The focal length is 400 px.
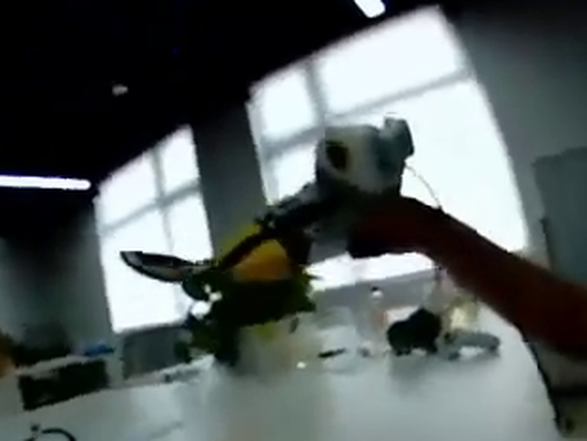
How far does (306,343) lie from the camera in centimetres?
99.2

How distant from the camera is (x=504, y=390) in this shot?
0.453 m

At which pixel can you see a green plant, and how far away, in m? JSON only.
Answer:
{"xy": [242, 305], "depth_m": 1.053}

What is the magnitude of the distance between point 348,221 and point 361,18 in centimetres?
287.2

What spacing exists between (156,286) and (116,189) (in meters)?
1.250

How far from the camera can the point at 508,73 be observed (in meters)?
2.164

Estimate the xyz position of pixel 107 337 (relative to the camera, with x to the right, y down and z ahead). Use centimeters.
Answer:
(-210.7, 128.2, 401.3)

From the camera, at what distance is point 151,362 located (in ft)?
9.847

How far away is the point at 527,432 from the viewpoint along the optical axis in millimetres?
312

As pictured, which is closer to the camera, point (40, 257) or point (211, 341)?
point (211, 341)

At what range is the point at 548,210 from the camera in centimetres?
179.9

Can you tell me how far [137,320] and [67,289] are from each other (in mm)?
1486

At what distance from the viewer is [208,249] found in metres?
3.358

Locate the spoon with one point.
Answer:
(160,265)

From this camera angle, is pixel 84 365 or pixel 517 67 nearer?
pixel 517 67

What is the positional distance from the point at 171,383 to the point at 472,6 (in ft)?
9.360

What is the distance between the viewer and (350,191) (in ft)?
1.132

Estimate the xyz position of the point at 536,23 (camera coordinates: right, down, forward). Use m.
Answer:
(1.638, -1.380, 2.059)

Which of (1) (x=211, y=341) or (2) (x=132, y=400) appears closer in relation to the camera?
(2) (x=132, y=400)
